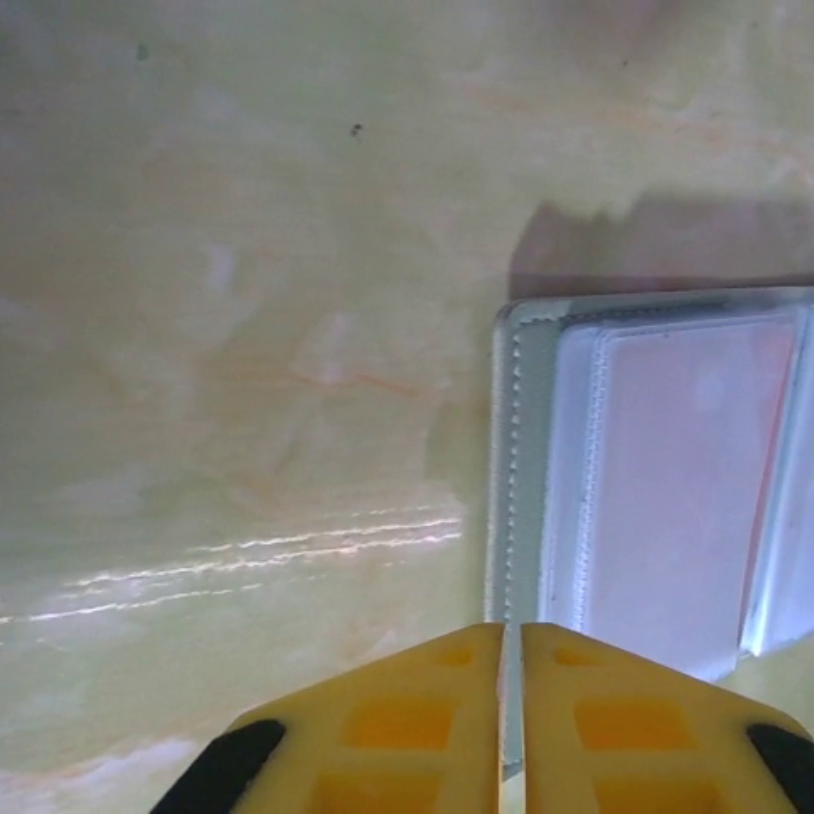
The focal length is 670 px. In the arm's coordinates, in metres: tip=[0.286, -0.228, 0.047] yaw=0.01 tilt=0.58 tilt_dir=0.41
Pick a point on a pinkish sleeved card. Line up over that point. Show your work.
Pinkish sleeved card: at (692, 477)
Spot straight below the gripper: (417, 520)
Gap right in the picture ≈ 0.058 m
Gap up in the picture ≈ 0.000 m
Picture right, in the arm's axes = (cos(yaw), sin(yaw)) = (cos(0.01), sin(0.01)) = (1.000, 0.010)
Picture up, in the arm's axes = (-sin(yaw), cos(yaw)) = (-0.010, 1.000)
Move = gap right × picture right + gap up × picture up = 0.058 × (1.000, 0.010) + 0.000 × (-0.010, 1.000) = (0.058, 0.001) m
New position = tip + move = (0.286, -0.228) + (0.058, 0.001) = (0.344, -0.227) m
Distance to move = √(0.058² + 0.001²) = 0.058 m
Lined up to begin with (within 0.02 m)? 0.058 ≥ 0.02, so no
